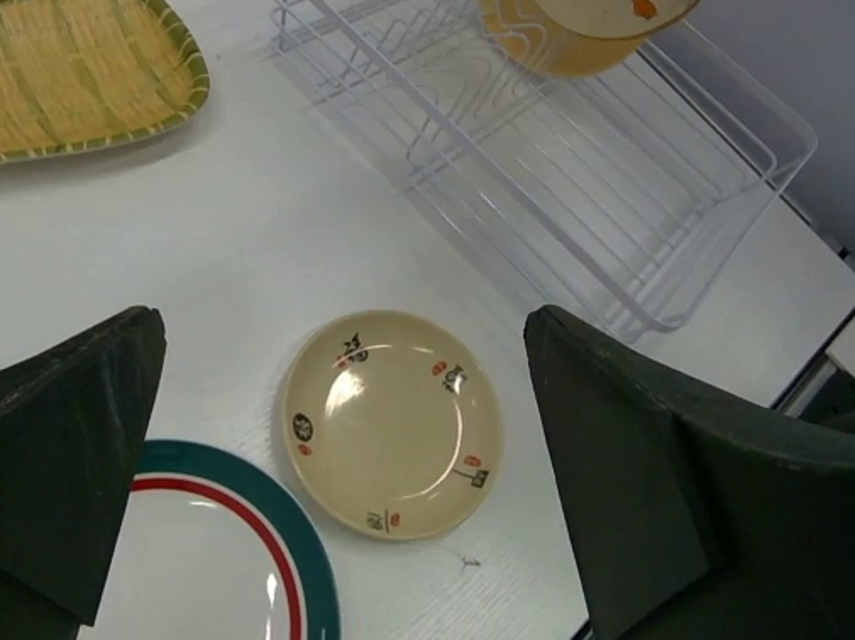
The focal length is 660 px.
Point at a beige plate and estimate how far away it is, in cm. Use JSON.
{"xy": [390, 427], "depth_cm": 43.9}
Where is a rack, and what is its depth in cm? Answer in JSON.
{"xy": [605, 195], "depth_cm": 61.7}
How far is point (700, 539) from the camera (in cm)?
7.4
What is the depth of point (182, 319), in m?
0.437
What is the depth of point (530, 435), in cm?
47.0
